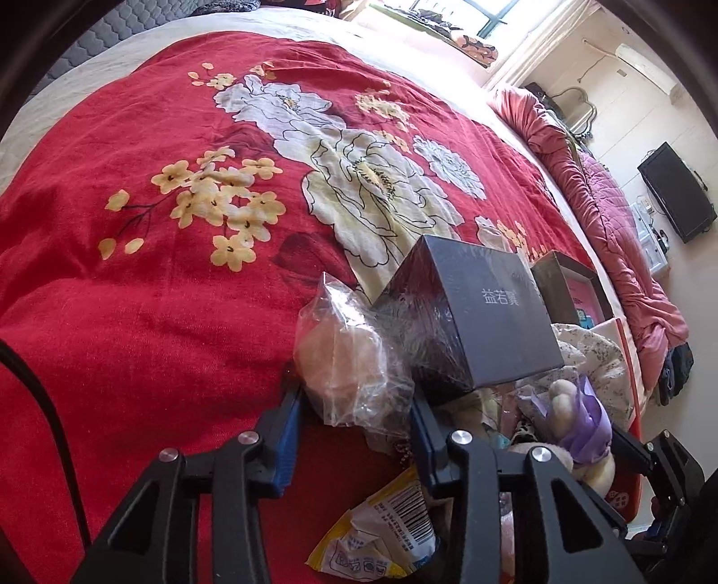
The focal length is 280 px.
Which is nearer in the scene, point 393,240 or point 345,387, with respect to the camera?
point 345,387

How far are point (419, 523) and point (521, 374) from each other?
7.7 centimetres

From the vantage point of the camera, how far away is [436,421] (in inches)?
3.45

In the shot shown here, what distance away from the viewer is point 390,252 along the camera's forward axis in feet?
0.608

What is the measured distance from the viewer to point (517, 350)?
105mm

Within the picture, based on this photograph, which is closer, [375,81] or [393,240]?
[393,240]

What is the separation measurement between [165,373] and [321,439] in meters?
0.076

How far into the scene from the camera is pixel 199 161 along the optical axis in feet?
0.467

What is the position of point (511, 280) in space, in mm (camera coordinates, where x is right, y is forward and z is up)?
(81, 127, 18)

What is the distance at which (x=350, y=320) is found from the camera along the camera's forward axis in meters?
0.108

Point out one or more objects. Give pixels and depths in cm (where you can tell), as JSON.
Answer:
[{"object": "clear plastic bag", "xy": [346, 360]}, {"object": "red floral bedspread", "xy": [157, 292], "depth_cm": 10.6}, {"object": "black box", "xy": [476, 315], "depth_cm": 10.6}]

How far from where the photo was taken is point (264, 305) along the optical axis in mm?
130

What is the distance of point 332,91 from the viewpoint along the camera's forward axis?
268 millimetres

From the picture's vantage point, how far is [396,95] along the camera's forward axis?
0.326m

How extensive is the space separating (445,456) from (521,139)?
1.160 m

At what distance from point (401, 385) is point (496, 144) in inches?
22.57

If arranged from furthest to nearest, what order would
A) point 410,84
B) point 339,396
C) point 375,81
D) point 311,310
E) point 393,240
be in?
point 410,84 > point 375,81 > point 393,240 > point 311,310 > point 339,396

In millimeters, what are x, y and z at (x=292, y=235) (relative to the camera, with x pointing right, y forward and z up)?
(-37, 153, 46)
